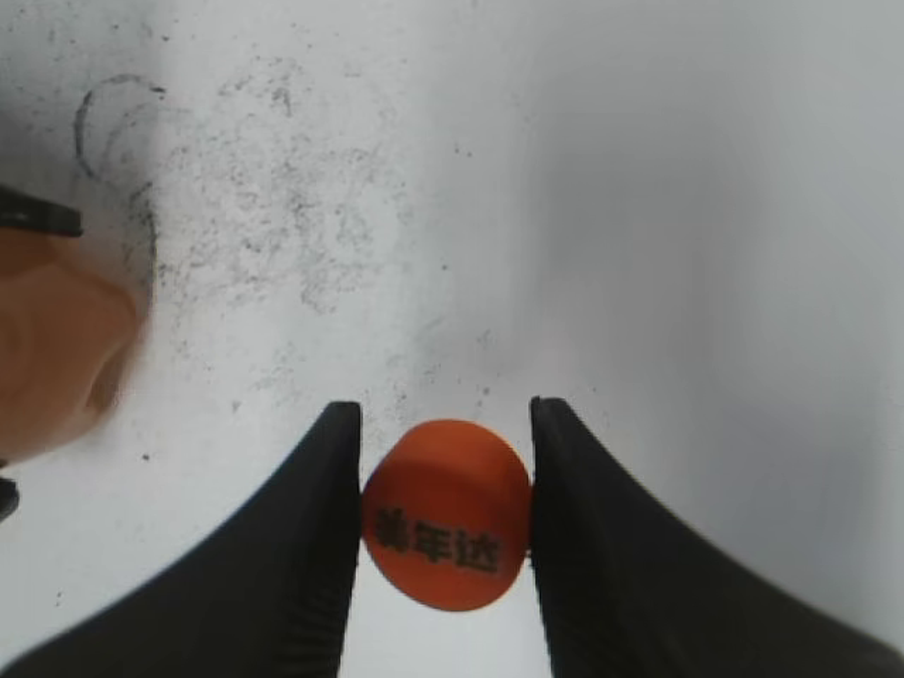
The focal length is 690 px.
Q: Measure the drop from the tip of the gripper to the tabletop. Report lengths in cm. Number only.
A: 5.3
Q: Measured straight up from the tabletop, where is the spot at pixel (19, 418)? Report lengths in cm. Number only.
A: 3.4
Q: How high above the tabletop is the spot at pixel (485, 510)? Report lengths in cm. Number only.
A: 7.1
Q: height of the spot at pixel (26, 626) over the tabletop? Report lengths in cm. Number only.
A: 0.0
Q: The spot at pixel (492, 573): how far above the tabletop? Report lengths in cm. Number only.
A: 7.1
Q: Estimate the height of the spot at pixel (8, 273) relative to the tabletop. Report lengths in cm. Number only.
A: 3.6
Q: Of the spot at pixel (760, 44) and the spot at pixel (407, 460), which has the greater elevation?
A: spot at pixel (407, 460)
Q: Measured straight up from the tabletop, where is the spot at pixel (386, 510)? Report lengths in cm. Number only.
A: 6.7
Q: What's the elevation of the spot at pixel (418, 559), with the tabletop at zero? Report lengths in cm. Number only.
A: 6.8
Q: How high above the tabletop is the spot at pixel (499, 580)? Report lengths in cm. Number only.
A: 7.0
